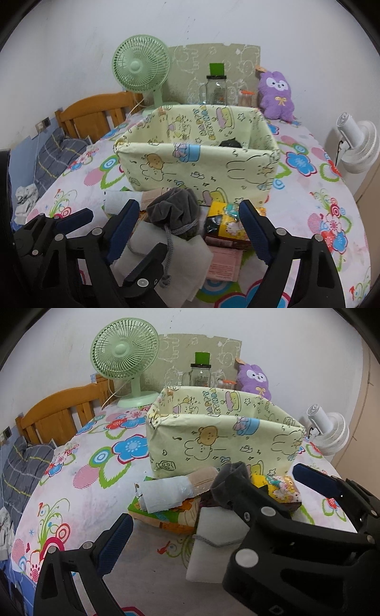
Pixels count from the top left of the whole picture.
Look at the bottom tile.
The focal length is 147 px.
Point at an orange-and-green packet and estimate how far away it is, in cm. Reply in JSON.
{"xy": [166, 514], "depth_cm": 13.9}
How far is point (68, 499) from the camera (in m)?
0.168
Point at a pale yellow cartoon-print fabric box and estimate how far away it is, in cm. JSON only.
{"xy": [213, 441], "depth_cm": 15.0}
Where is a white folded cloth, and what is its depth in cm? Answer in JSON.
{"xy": [213, 535], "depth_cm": 11.9}
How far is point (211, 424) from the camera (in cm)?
13.2
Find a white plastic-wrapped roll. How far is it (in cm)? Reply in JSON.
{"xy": [164, 493], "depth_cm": 14.0}
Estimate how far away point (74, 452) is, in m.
0.247
